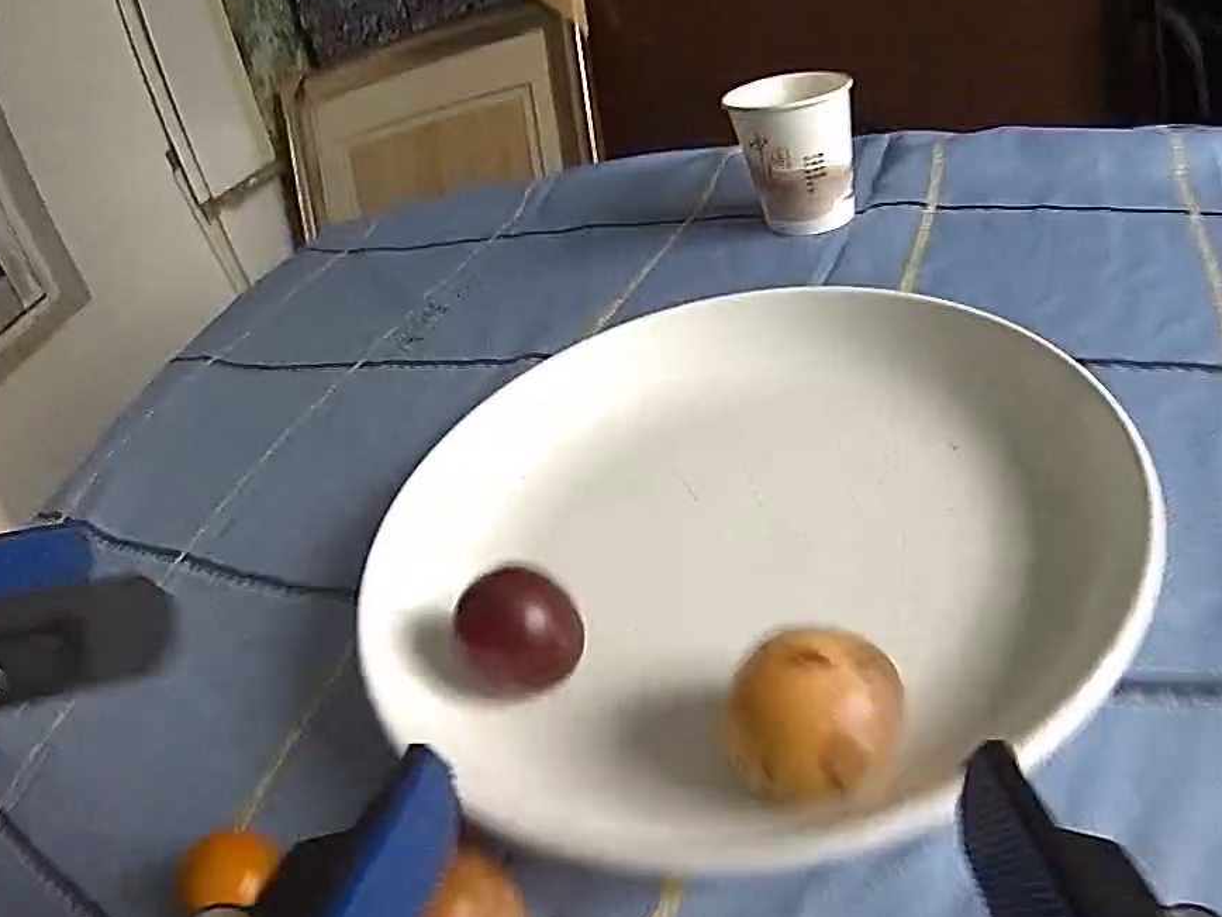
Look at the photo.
Q: Seen from the reverse side of a transparent slide of this photo, which side of the dark red fruit at 521,637 is the pale round fruit at 811,726 on: right or left?
A: Left
Q: If the picture were reflected across its vertical centre line, is the paper cup then to the right or left of the dark red fruit at 521,637?
A: Left
Q: If this image loads line by line from the bottom up, which of the pale round fruit at 811,726 or the paper cup appears on screen first?
A: The pale round fruit
Q: Would it be correct to say the dark red fruit at 521,637 sits farther from the lens than the paper cup?
A: No
